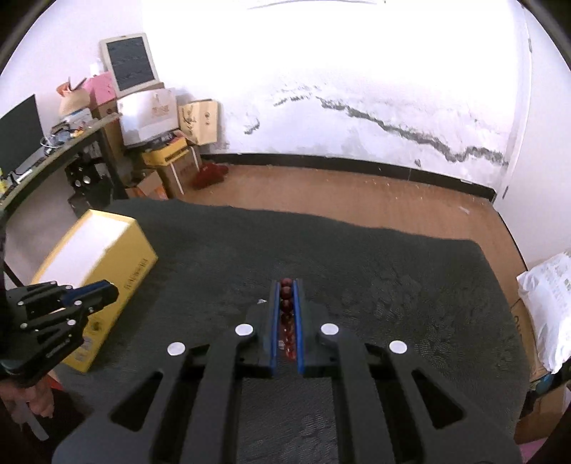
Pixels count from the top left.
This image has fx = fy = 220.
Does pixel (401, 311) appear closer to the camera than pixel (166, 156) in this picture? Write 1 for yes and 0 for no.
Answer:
1
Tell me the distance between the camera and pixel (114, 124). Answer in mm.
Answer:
About 978 mm.
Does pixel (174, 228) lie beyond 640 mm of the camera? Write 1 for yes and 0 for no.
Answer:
0
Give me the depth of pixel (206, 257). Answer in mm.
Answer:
About 404 mm.
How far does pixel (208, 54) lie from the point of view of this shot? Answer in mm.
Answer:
About 1123 mm.
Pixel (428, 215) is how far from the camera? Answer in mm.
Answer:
About 1119 mm.
